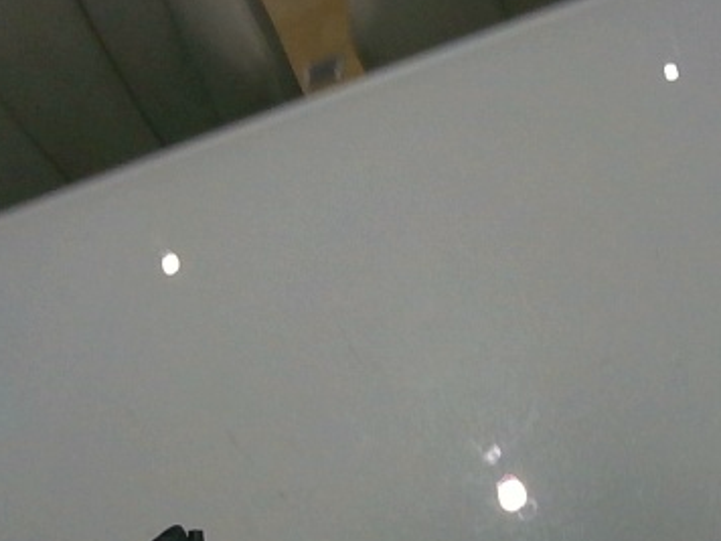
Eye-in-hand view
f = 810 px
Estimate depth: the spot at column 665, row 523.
Approximately 33.2 centimeters.
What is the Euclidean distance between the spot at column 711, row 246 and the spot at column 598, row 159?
I'd say 10.2 centimeters.
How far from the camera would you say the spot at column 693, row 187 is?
I'd estimate 44.4 centimeters.
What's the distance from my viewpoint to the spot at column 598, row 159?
The depth is 49.1 centimeters.
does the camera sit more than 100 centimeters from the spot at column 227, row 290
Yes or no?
No.
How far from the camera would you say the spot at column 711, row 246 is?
Looks like 41.4 centimeters.
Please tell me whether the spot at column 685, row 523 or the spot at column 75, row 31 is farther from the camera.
It's the spot at column 75, row 31.
